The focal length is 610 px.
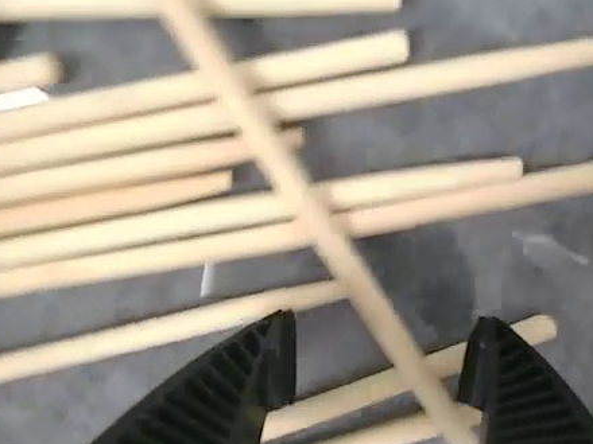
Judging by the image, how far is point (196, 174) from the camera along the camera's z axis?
0.127 metres

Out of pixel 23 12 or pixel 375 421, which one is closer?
pixel 23 12

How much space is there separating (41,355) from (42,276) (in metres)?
0.019

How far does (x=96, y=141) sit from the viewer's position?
12.2 cm

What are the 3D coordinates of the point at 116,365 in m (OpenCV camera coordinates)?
(-0.039, 0.032, 0.136)

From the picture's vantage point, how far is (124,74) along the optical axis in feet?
0.413

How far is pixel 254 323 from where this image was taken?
0.413ft

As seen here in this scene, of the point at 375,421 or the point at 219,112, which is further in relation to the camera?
the point at 375,421

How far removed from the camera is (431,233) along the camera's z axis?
13.0 cm

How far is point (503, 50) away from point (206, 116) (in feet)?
0.197

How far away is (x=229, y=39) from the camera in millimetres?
123

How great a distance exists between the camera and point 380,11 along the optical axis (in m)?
0.118

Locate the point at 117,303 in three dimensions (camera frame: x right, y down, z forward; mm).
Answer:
(-38, 17, 133)

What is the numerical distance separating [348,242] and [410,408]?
1.74 inches

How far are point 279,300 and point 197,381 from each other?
1.24 inches

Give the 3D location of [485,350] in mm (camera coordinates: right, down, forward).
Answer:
(35, 24, 113)

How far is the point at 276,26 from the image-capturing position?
0.396 ft

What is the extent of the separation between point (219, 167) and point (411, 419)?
2.88 inches

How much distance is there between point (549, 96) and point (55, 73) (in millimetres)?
99

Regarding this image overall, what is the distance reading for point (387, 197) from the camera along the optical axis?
0.125m
